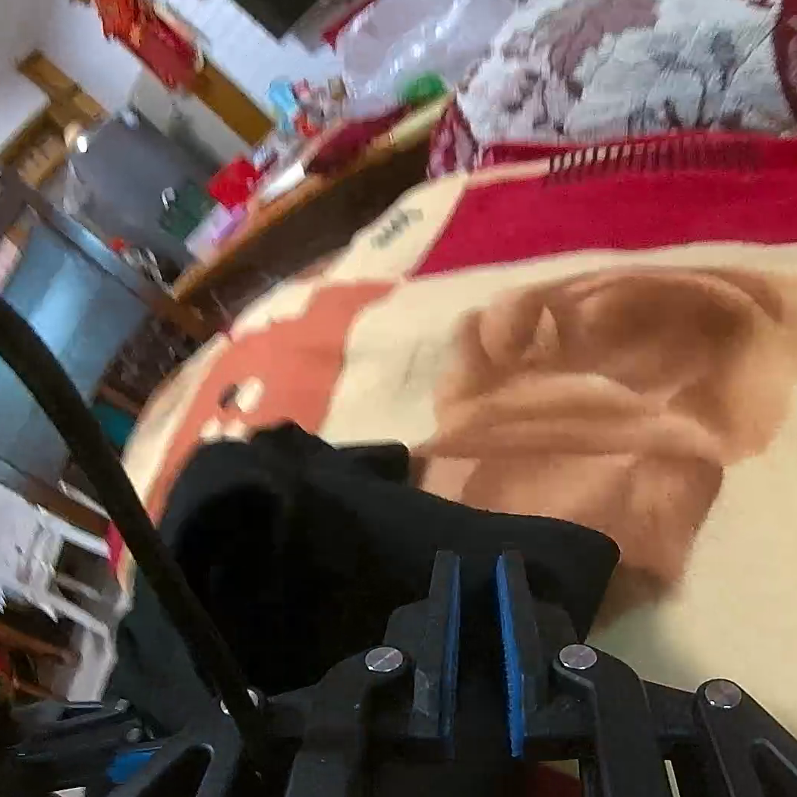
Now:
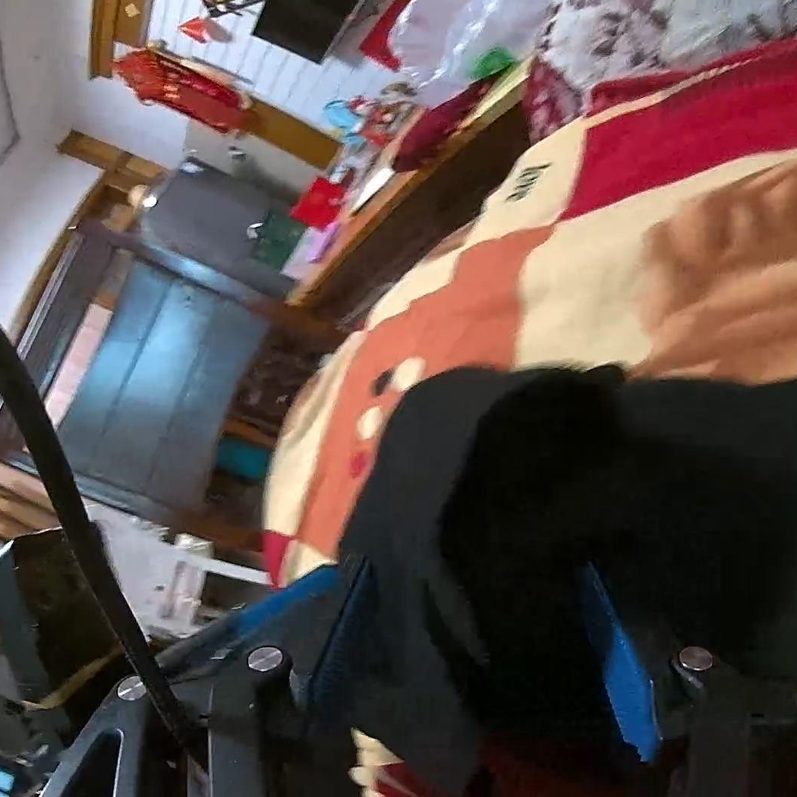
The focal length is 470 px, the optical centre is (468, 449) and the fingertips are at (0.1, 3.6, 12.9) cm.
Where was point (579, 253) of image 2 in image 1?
[409, 318]
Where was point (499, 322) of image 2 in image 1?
[325, 371]
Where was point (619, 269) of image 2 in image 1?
[432, 345]
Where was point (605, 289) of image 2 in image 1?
[414, 362]
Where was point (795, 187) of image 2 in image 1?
[610, 301]
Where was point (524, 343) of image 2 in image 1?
[339, 398]
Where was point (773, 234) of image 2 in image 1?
[575, 344]
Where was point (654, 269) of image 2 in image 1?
[458, 354]
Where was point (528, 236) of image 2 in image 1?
[376, 286]
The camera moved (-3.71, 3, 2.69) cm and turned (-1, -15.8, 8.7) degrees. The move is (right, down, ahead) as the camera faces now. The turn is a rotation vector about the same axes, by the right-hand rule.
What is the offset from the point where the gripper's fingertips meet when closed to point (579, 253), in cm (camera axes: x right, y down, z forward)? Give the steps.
Same point in image 1: (409, 318)
Lens distortion: too large to triangulate
Estimated depth ≈ 24.0 cm
Right of the camera ≈ 6.2 cm
Down from the camera ≈ -10.9 cm
From the fingertips = (right, down, depth) - fingertips = (6.2, -10.9, 24.0) - (0.1, 3.6, 12.9) = (6.1, -14.5, 11.1) cm
Between the fingers? no
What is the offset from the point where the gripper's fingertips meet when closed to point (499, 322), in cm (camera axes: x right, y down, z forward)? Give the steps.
Same point in image 1: (325, 371)
Lens distortion: small
Without the rotation = (325, 371) rotated by (1, 15.8, -8.7) degrees = (448, 378)
Shift in y = 378 - 322 = 56 px
Pixels from centre = 378 - 449 = -71 px
Depth = (focal length × move down - pixels from centre × move ahead) / shift = (470 × 3 - (-71) × 2.69) / 56 = (1410 - (-190.99)) / 56 = 1600.99 / 56 = 28.6 cm
Right of the camera ≈ 2.0 cm
Down from the camera ≈ -7.9 cm
From the fingertips = (right, down, depth) - fingertips = (2.0, -7.9, 28.6) - (0.1, 3.6, 12.9) = (1.9, -11.5, 15.7) cm
Between the fingers? no
